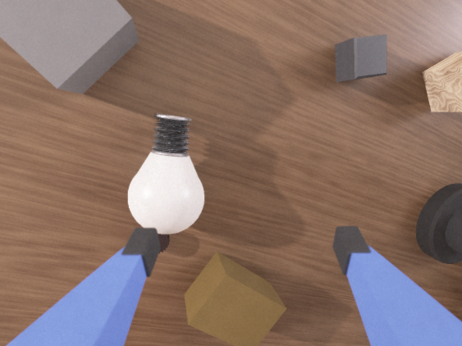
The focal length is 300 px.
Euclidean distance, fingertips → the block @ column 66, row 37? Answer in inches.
5.4
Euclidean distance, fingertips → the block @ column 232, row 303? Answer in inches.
5.1
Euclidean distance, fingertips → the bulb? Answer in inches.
3.4
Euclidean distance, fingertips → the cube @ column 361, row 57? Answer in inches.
7.1
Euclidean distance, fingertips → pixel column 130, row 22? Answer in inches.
5.2
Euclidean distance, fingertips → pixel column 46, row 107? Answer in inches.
6.9
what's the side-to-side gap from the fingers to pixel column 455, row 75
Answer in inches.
6.9 to the right
